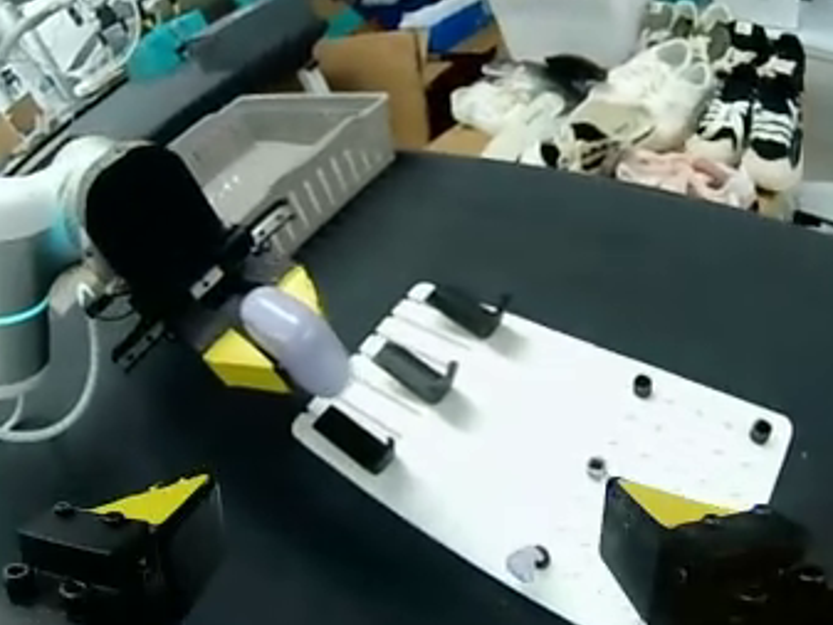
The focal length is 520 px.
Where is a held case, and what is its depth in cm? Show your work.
Position in the image: (290, 337)
Edge pixels: (249, 291), (345, 387)
Apparent span = √((345 − 249)² + (387 − 291)²) = 136 px
Real span ≈ 5.7 cm
Distance = focal length × real span / apparent span = 520 × 5.7 / 136 = 21.8 cm
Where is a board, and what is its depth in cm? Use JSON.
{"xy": [574, 440], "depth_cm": 28.9}
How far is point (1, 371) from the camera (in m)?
0.31
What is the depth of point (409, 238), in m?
0.49
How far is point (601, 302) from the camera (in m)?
0.36
